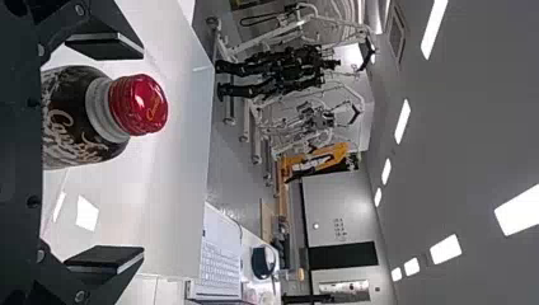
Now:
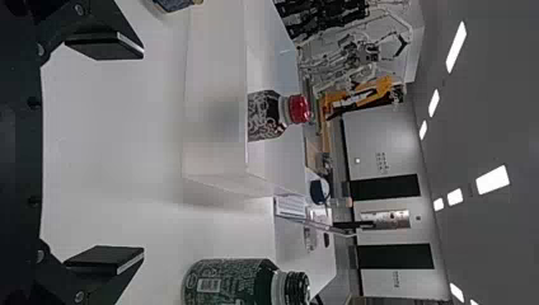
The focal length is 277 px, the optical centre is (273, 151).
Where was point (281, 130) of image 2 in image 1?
[100, 145]
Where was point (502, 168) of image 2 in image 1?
[454, 237]
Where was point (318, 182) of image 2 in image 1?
[262, 250]
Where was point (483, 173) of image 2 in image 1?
[436, 242]
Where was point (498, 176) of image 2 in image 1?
[451, 245]
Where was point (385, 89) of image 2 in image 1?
[342, 155]
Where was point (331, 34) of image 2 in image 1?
[290, 100]
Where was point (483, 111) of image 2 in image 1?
[431, 180]
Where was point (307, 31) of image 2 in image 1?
[265, 92]
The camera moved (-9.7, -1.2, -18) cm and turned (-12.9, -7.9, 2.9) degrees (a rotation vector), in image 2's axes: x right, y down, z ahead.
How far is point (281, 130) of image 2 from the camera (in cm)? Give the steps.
Match in image 1: (100, 145)
Lens distortion: small
Without the rotation = (100, 145) rotated by (12.9, 7.9, -2.9) degrees = (144, 91)
Shift in x = 144 - 281 = -137 px
Pixels from centre = 144 - 273 = -129 px
Depth = (focal length × move right - pixels from centre × move ahead) / shift = (277 × (-9.7) - (-129) × (-18)) / (-137) = (-2686.9 - 2322) / (-137) = -5008.9 / (-137) = 36.6 cm
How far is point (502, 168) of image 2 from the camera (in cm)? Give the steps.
Match in image 1: (454, 237)
Lens distortion: small
Without the rotation = (454, 237) rotated by (12.9, 7.9, -2.9) degrees = (508, 167)
Shift in x = 508 - 502 = 6 px, too small to triangulate
Estimated depth ≈ 353.5 cm
